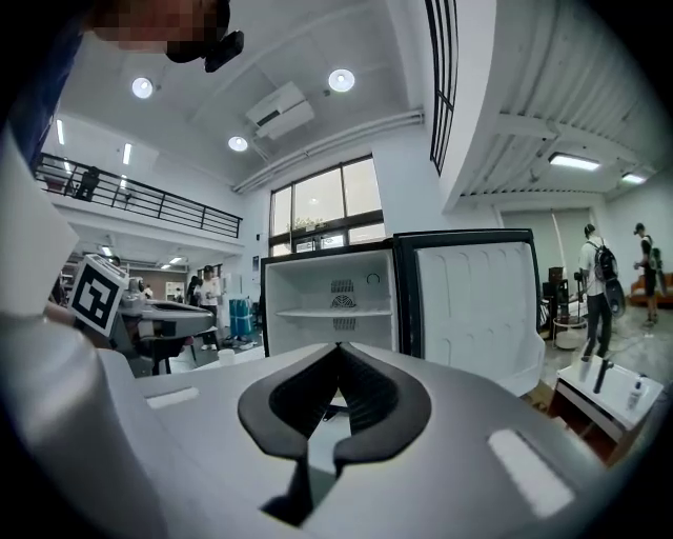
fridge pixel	(337, 300)
